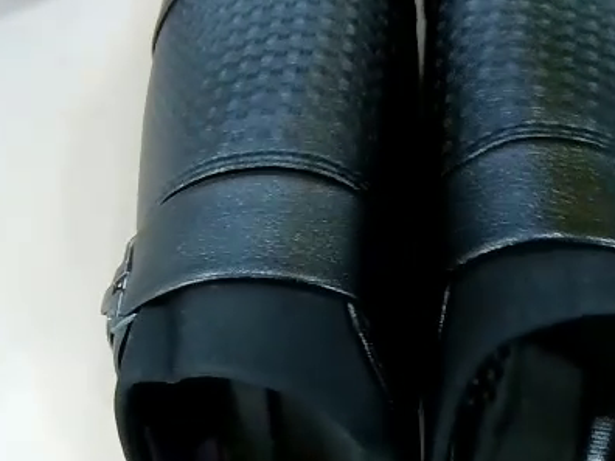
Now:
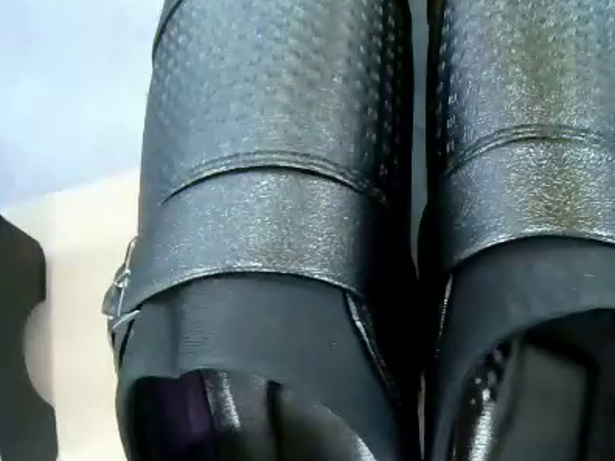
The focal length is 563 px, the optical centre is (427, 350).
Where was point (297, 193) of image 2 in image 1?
moved
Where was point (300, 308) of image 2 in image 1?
moved
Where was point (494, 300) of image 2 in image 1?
moved
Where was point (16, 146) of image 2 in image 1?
out of view
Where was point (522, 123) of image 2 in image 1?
moved
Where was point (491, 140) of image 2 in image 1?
moved
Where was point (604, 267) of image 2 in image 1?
moved
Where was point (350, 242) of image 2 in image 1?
moved
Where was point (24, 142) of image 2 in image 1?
out of view
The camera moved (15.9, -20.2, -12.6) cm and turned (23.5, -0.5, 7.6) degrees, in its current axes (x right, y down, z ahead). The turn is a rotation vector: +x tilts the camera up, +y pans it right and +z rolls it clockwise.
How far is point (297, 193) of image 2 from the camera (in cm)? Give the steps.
In image 1: it moved, so can't triangulate
Depth ≈ 11.5 cm
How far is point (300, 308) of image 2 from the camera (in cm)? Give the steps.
In image 1: it moved, so can't triangulate
Depth ≈ 10.8 cm
